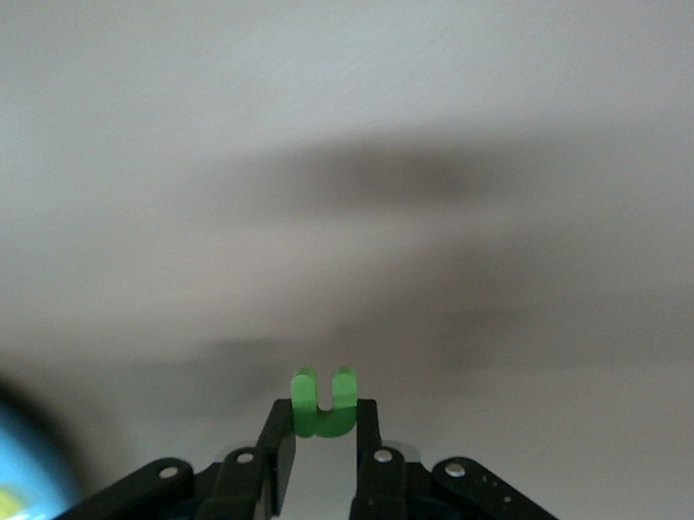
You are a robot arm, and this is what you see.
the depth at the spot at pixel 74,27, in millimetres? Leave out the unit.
165

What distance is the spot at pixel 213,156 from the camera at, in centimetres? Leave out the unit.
17.8

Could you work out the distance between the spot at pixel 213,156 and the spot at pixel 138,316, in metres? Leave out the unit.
0.091

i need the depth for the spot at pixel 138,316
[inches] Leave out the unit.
8.2

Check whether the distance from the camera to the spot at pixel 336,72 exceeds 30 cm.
no

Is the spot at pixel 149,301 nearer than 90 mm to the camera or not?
no

